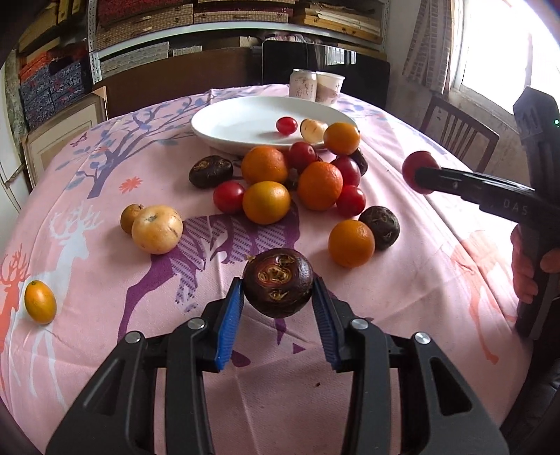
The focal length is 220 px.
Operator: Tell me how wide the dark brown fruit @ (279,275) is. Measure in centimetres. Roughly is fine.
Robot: 4 cm
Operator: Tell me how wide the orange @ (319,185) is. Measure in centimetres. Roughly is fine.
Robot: 4 cm
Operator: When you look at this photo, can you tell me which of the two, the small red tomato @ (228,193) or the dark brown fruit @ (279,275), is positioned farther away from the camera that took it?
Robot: the small red tomato
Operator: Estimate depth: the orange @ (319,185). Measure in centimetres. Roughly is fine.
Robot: 18 cm
